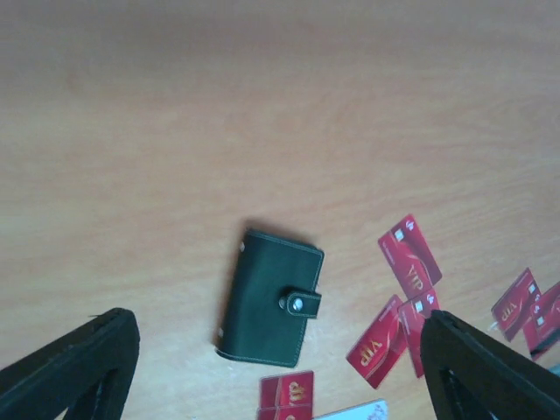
Q1. Would moving the red credit card at <512, 310> leftward in the camera view bring it horizontally closer to the white card at <376, 407>? Return JSON.
A1. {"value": "yes"}

Q2. If the image were rotated 180 degrees, which side of the white card at <376, 407> would the red credit card at <512, 310> be on, left or right? Return JSON.
A2. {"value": "left"}

